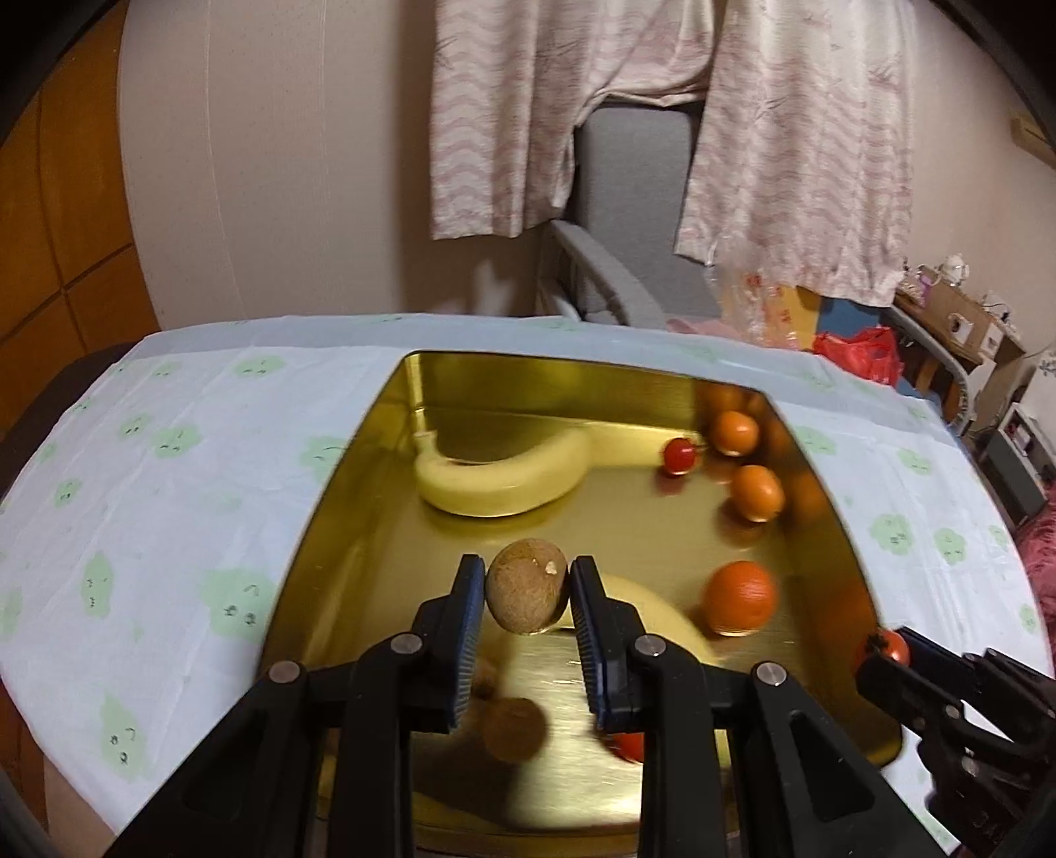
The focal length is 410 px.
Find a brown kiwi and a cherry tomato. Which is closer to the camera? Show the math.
Brown kiwi: pixel (525, 581), depth ≈ 11.3 cm
Cherry tomato: pixel (678, 456), depth ≈ 26.2 cm
Comparison: 11.3 < 26.2
Closer: brown kiwi
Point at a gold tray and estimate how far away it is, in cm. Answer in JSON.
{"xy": [360, 509], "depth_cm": 21.7}
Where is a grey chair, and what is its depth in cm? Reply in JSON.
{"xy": [634, 218], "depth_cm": 79.6}
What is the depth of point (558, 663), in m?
0.177
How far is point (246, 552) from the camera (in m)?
0.203
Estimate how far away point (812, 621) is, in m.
0.188
